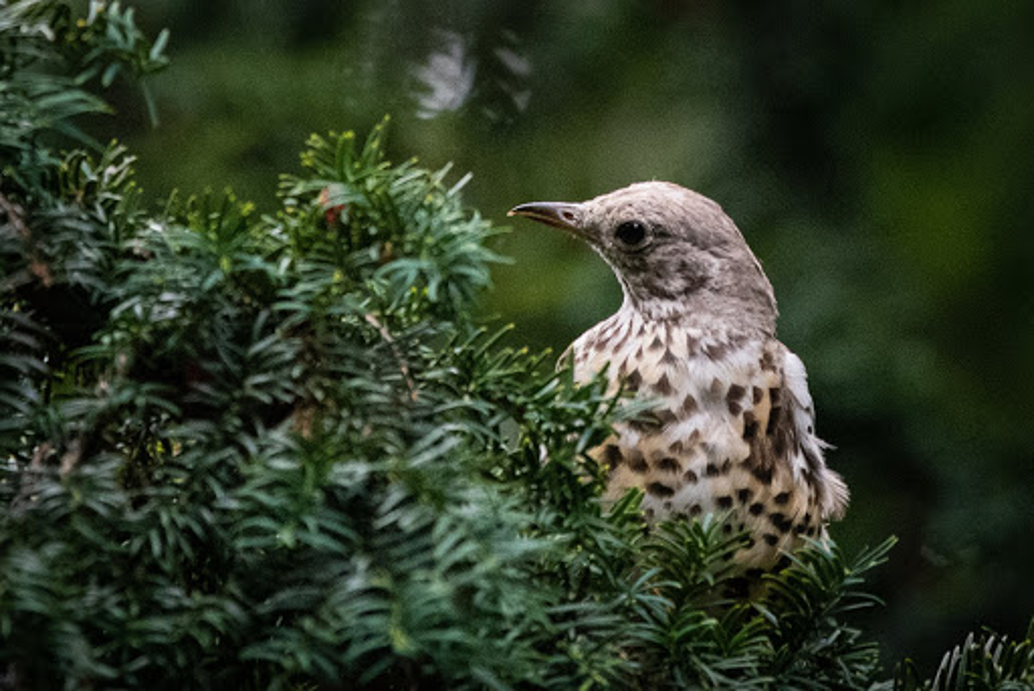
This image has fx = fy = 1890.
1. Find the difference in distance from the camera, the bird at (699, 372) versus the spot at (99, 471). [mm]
Looks like 203 mm.
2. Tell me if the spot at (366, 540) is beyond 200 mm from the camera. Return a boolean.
true
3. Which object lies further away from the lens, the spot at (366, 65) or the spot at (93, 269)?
The spot at (366, 65) is farther.
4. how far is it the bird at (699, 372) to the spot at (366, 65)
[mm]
I get 232 mm.
